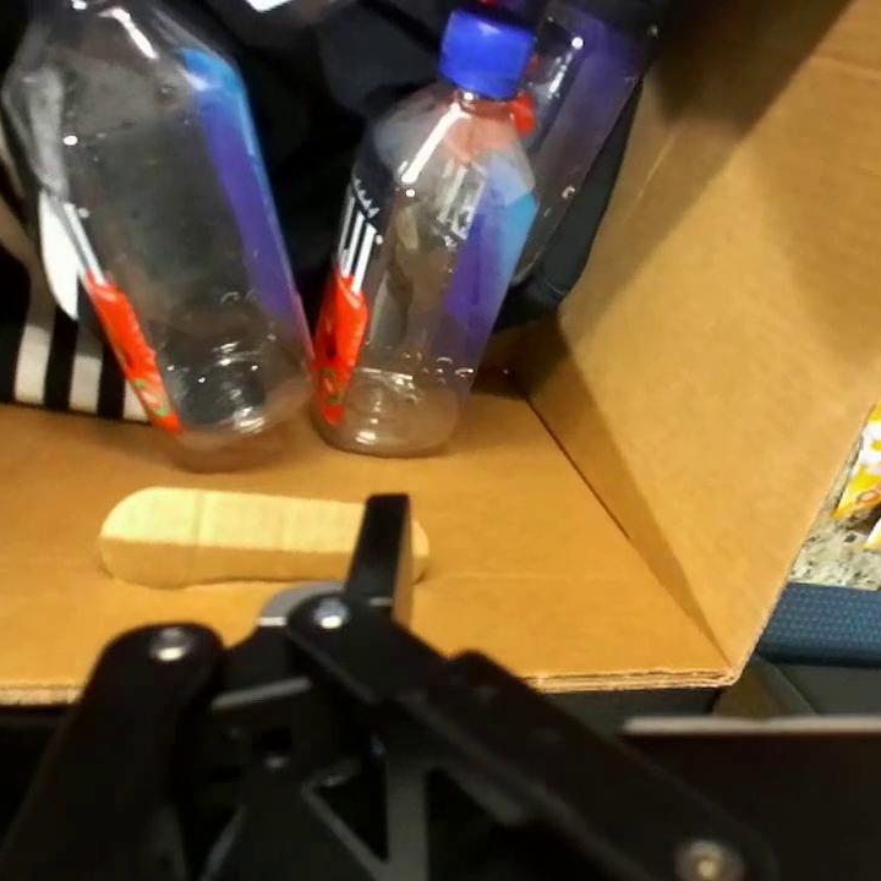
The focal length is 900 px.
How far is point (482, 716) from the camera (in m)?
0.089
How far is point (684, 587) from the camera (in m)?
0.358
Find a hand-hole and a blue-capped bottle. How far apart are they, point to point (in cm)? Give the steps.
Hand-hole: at (230, 536), depth ~ 28.7 cm
Blue-capped bottle: at (427, 262), depth ~ 33.6 cm
Gap across the image ~ 11.4 cm
Depth gap = 33.6 - 28.7 = 4.9 cm
Distance = sqrt(gap across the image**2 + depth gap**2) = sqrt(11.4**2 + 4.9**2) = 12.4 cm
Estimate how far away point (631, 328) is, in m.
0.425
